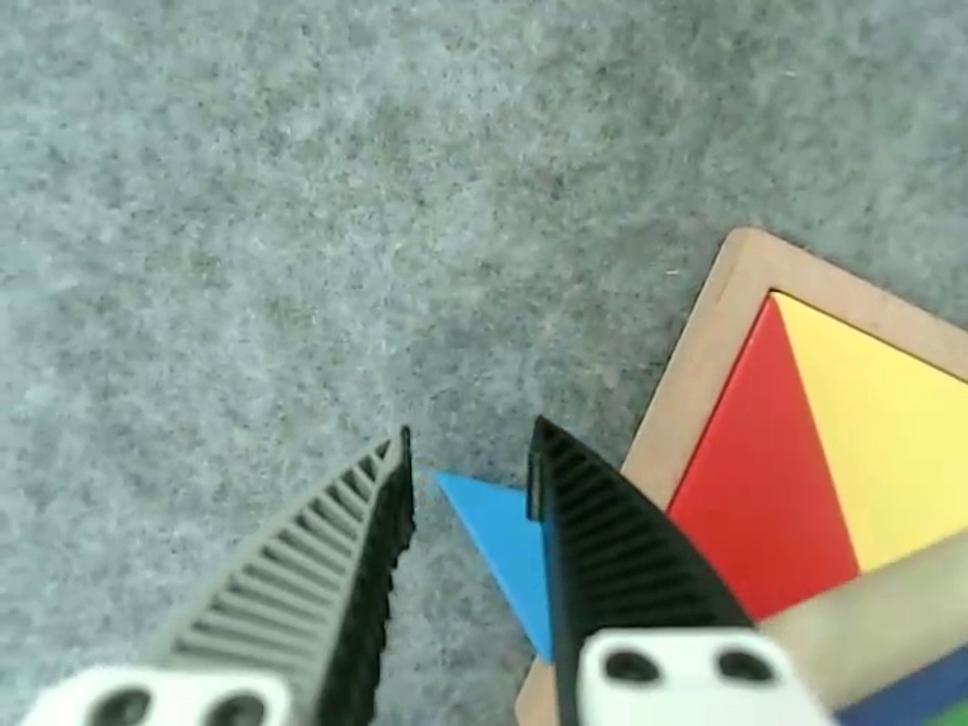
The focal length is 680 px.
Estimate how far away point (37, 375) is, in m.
0.138
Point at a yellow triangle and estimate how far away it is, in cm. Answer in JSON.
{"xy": [888, 415], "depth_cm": 15.1}
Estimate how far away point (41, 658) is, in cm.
14.3
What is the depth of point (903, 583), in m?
0.163
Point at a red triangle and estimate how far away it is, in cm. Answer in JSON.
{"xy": [758, 507], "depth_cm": 14.8}
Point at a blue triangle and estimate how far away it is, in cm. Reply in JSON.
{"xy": [492, 510], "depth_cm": 14.3}
